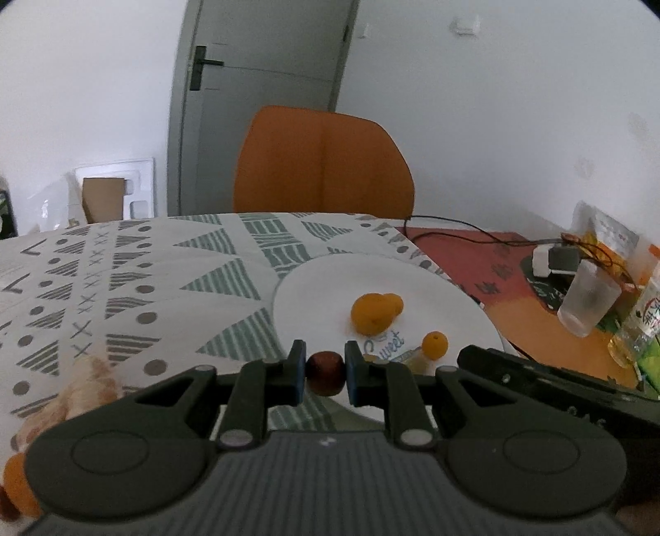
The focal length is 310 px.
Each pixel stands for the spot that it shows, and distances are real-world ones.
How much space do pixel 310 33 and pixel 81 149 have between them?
1309mm

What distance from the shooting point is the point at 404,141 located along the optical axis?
1.13m

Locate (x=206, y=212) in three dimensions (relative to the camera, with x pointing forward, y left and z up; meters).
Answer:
(1.563, 0.663, 0.349)

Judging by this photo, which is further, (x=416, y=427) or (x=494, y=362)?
(x=494, y=362)

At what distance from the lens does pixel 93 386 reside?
0.14 meters

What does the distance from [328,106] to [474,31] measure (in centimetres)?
97.6

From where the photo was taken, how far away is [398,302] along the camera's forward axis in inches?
11.42

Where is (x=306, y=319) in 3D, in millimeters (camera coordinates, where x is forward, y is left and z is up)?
(250, 17, -35)

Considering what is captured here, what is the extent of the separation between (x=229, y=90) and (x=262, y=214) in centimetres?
121.4

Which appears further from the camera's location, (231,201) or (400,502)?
(231,201)

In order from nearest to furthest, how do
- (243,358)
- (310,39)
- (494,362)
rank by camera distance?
(494,362) < (243,358) < (310,39)

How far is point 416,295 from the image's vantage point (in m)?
0.31

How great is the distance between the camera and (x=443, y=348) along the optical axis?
251 mm

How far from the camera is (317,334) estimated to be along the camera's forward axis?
247 millimetres

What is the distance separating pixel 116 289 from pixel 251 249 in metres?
0.16

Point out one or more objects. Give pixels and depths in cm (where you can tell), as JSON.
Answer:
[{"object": "bottle", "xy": [639, 321]}, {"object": "small dark red round fruit", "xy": [326, 375], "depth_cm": 12.8}, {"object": "orange chair", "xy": [321, 161], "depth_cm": 72.4}, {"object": "white plate", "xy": [313, 297], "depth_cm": 27.3}, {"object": "plastic cup", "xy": [588, 299], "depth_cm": 33.9}, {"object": "patterned tablecloth", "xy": [123, 280], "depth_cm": 26.2}]

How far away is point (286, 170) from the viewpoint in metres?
0.65

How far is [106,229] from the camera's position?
336 mm
